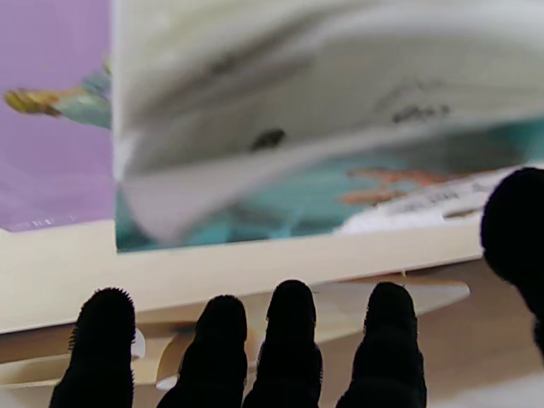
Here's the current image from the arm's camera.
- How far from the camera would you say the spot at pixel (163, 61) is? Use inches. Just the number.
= 4.5
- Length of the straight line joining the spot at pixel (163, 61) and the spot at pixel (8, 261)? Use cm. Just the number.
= 18.5
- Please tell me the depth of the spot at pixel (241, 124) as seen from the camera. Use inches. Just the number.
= 5.7
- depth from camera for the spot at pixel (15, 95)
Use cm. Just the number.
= 12.2
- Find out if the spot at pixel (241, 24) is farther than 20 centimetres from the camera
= No.
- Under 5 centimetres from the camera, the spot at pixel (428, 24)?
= No.
